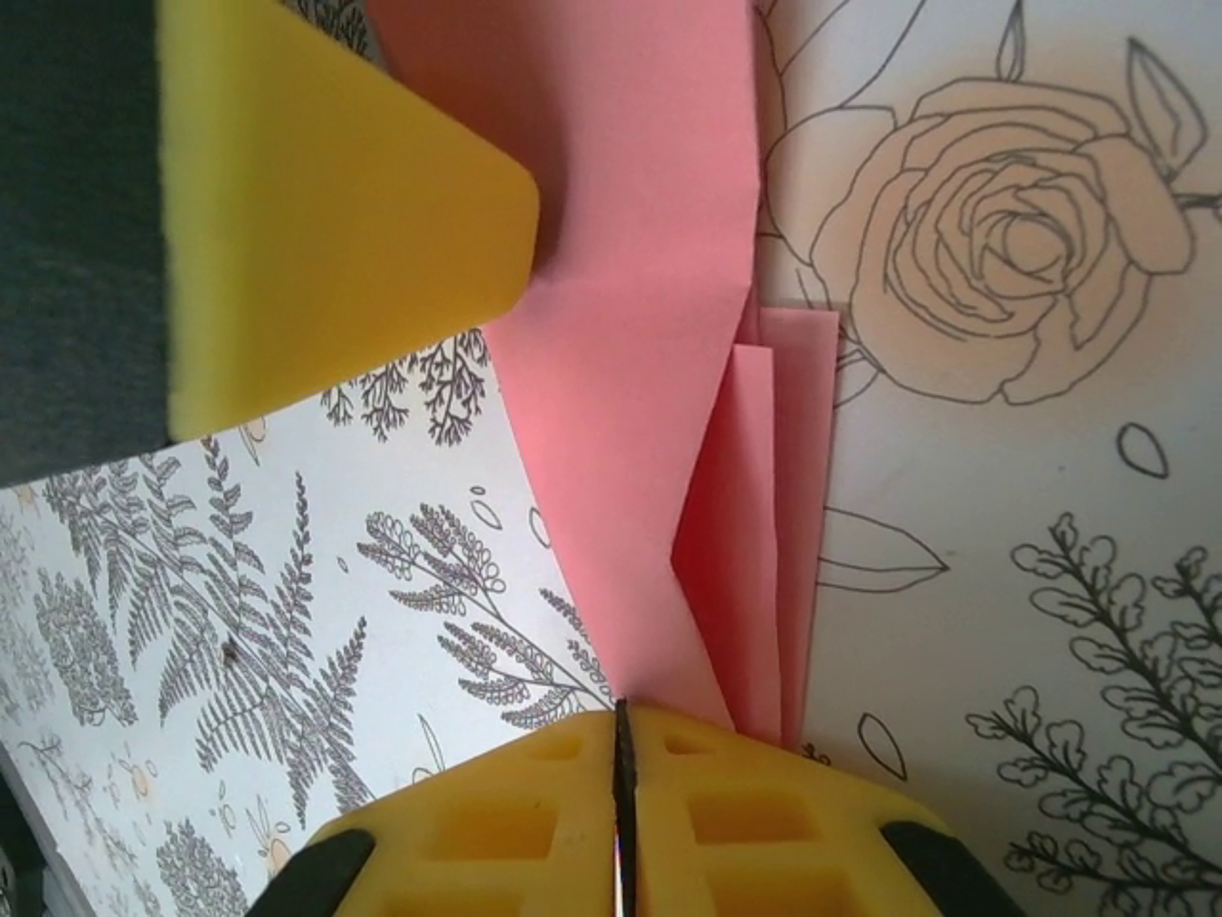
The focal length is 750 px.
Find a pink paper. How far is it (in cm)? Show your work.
Location: (728, 530)
Edge pixels: (721, 390), (728, 708)
Span in the image = sqrt((728 - 721)^2 + (708 - 390)^2) = 318 px
True span ≈ 3.5 cm
Distance from the camera = focal length * true span / span in the image = 750 * 3.5 / 318 = 8.3 cm
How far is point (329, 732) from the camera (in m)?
0.142
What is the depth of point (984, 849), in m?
0.070
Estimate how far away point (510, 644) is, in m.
0.106
